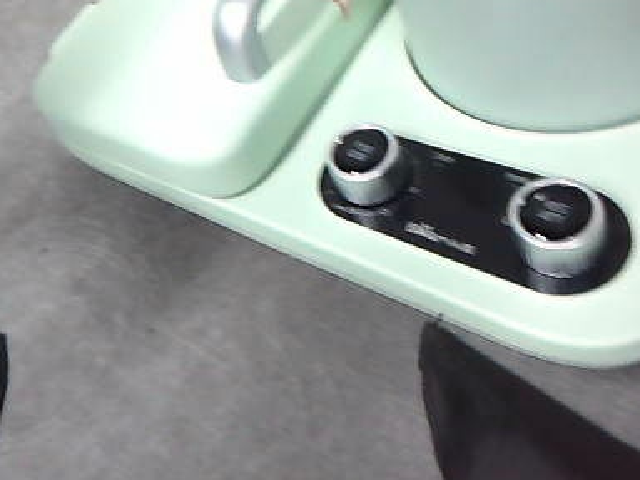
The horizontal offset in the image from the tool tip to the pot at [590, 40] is 142 millimeters right.
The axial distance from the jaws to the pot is 180 millimeters.
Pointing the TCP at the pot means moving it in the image up.
